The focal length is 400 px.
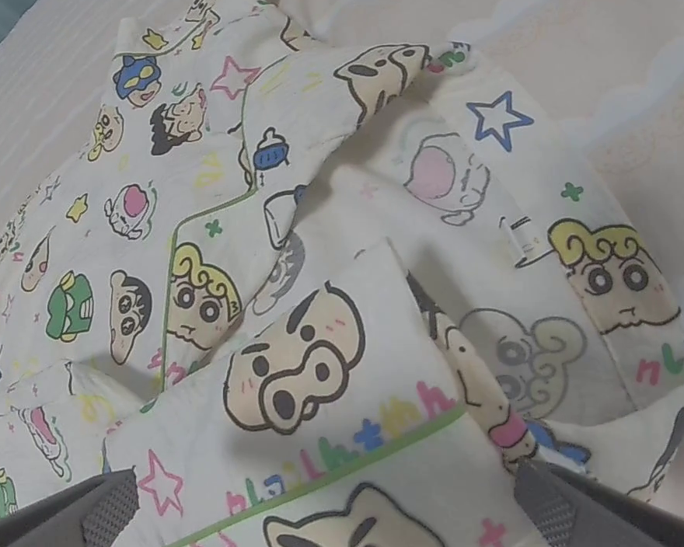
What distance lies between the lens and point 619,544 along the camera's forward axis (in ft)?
0.174

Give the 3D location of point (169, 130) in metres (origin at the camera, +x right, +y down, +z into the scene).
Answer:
(-0.112, -0.094, 0.241)

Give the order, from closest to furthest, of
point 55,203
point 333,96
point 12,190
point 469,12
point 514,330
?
1. point 514,330
2. point 333,96
3. point 469,12
4. point 55,203
5. point 12,190

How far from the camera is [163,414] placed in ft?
0.451

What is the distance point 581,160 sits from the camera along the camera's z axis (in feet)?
0.446

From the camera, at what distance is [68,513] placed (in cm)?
5.8

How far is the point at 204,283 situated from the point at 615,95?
7.68 inches

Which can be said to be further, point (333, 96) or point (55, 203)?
point (55, 203)

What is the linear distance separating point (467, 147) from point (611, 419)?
11.3cm

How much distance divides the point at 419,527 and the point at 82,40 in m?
0.617

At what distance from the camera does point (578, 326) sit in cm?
12.2

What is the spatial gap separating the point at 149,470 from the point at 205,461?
0.033 m

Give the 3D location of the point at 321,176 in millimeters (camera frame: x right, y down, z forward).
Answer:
(-9, -42, 172)

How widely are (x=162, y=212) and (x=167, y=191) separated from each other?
0.013 meters

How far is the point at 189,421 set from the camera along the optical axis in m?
0.130

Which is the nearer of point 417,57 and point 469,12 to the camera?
point 417,57

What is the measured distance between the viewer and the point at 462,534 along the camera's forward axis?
0.294 feet

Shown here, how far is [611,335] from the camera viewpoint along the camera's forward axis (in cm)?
11.7

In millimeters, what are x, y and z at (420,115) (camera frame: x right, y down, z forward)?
(35, -69, 170)

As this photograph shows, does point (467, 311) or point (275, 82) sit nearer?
point (467, 311)

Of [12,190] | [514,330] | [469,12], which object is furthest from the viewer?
[12,190]

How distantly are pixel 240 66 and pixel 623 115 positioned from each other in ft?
0.575

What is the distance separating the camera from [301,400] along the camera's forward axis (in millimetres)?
110
